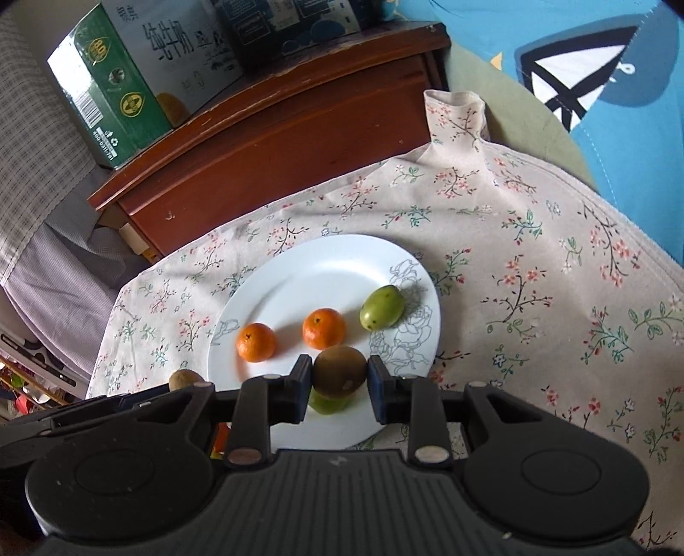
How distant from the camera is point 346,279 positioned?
283 mm

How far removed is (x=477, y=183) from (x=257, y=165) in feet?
0.829

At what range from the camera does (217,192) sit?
1.216ft

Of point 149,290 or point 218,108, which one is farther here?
point 149,290

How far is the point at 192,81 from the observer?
0.325 metres

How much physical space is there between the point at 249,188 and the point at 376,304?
24.6cm

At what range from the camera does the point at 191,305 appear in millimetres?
354

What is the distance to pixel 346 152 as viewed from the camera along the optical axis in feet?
1.166

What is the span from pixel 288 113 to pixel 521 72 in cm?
24.1

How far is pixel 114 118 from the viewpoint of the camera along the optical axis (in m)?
0.261

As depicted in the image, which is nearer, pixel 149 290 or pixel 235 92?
pixel 235 92

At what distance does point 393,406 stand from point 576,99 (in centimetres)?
18.6

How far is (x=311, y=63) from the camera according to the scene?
0.258 m

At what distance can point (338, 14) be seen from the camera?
356mm

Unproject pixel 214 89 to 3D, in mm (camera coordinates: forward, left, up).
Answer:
(378, 181, 291)

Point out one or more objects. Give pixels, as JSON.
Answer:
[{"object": "green citrus", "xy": [329, 404]}]

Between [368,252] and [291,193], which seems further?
[291,193]

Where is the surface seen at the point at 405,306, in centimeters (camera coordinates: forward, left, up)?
(23.6, -5.2, -1.5)
